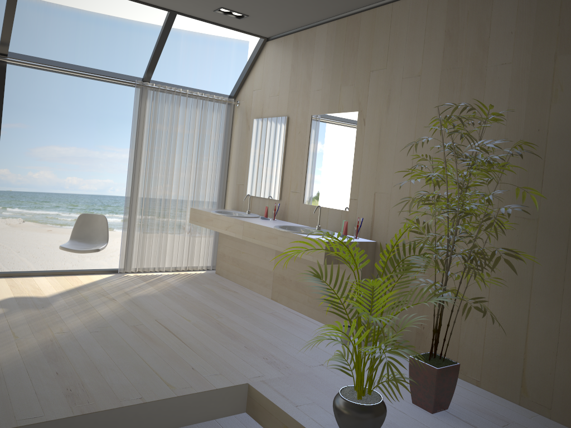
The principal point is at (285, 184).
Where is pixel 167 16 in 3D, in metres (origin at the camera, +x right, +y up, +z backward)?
(-1.19, 1.68, -4.94)

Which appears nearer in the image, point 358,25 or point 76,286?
point 358,25

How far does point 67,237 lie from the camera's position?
47.7ft

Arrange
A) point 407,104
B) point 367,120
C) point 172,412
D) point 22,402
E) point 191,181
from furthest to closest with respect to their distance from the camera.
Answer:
point 191,181, point 367,120, point 407,104, point 172,412, point 22,402

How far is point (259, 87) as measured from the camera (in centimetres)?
562

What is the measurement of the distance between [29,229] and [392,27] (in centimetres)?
1324

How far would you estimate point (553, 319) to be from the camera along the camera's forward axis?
9.24 ft

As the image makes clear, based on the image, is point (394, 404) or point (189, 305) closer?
point (394, 404)

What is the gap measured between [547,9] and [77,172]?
13955mm

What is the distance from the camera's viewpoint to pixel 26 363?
9.39 feet

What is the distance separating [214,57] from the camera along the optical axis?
15.8m

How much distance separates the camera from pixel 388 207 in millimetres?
3898

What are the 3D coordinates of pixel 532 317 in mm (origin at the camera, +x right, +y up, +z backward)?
(1460, -789, -2915)

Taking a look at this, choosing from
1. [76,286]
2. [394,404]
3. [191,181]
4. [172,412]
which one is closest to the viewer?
[172,412]

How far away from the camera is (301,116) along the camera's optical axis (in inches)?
193

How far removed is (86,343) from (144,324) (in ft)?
1.83

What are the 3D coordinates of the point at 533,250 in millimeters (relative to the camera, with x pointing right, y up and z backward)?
(1478, -393, -2937)

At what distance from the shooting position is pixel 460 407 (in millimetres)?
2831

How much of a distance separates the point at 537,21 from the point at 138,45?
13859mm

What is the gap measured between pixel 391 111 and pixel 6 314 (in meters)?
3.32

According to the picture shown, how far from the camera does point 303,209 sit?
4.79 meters

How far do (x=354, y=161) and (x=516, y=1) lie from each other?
1715 millimetres

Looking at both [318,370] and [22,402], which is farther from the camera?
[318,370]
